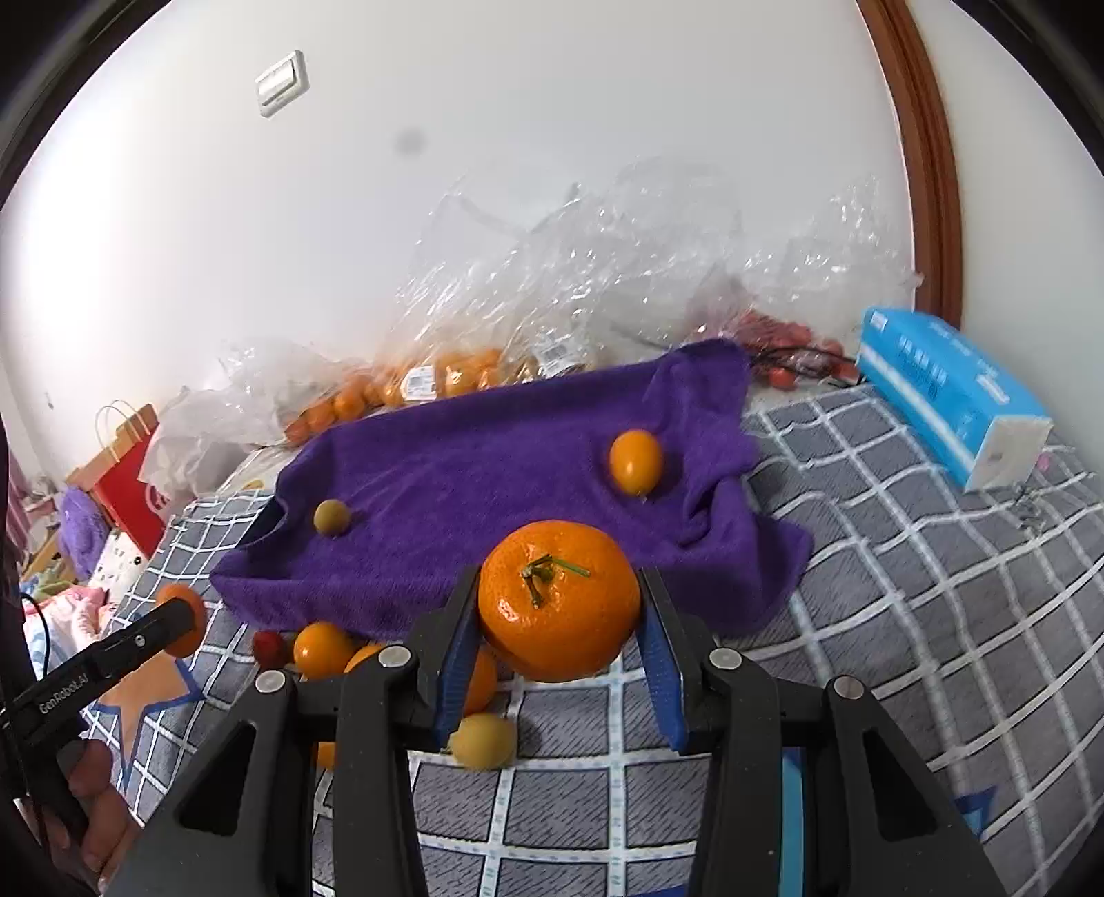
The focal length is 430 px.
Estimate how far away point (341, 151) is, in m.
0.37
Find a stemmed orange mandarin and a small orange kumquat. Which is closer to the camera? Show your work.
Stemmed orange mandarin: pixel (559, 599), depth: about 9.2 cm
Small orange kumquat: pixel (635, 461), depth: about 23.5 cm
Comparison: 9.2 < 23.5
Answer: stemmed orange mandarin
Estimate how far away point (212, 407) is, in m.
0.35
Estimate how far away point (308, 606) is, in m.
0.19
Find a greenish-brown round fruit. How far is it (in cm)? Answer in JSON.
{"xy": [332, 517], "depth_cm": 27.1}
